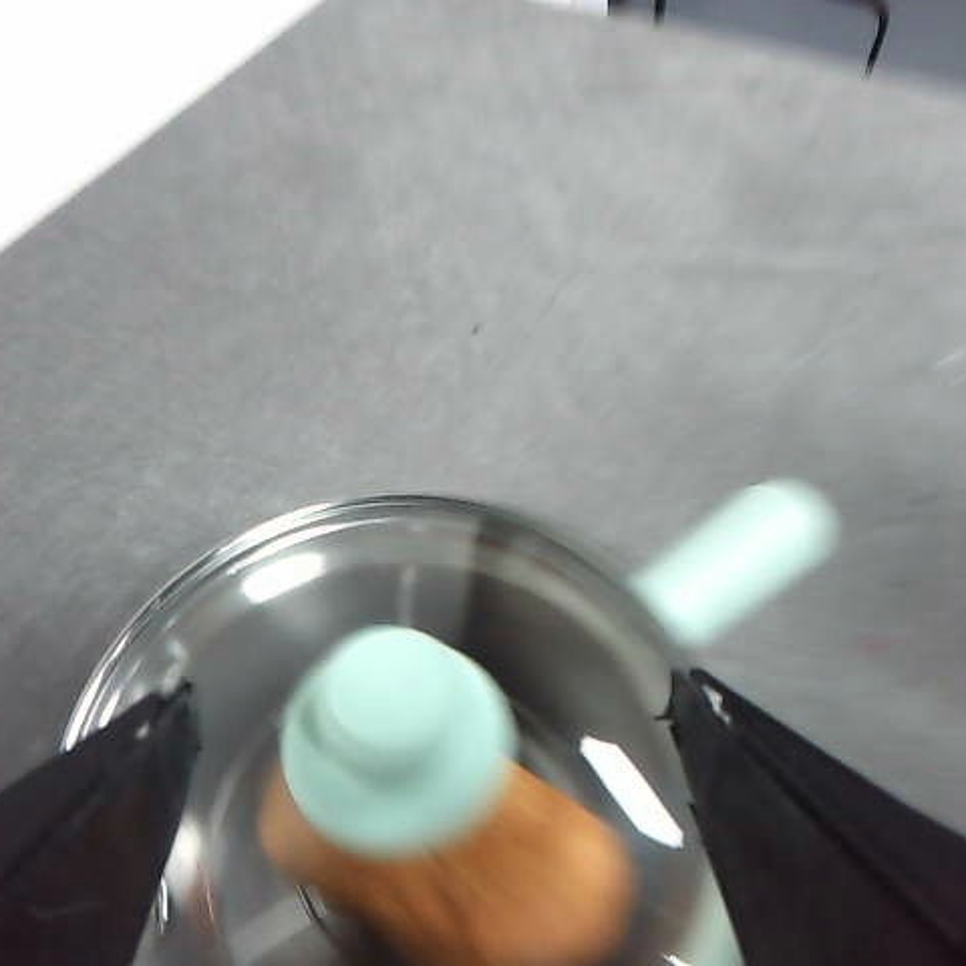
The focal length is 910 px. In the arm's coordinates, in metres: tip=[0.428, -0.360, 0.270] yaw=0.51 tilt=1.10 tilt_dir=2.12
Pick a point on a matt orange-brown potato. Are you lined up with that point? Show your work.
Matt orange-brown potato: at (475, 874)
Where the gripper would land, going straight down: (484, 946)
Offset right in the image ~ -0.001 m
Offset up in the image ~ 0.014 m
Image right, in the arm's axes = (cos(yaw), sin(yaw)) = (cos(0.51), sin(0.51)) = (0.873, 0.488)
Image up, in the arm's axes = (-sin(yaw), cos(yaw)) = (-0.488, 0.873)
Move = offset right * image right + offset up * image up = -0.001 * (0.873, 0.488) + 0.014 * (-0.488, 0.873) = (-0.008, 0.012) m
Target = tip + move = (0.428, -0.360) + (-0.008, 0.012) = (0.420, -0.348) m
Distance to move = sqrt((-0.008)**2 + 0.012**2) = 0.014 m
Lined up (within 0.02 m)? 0.014 < 0.02, so yes
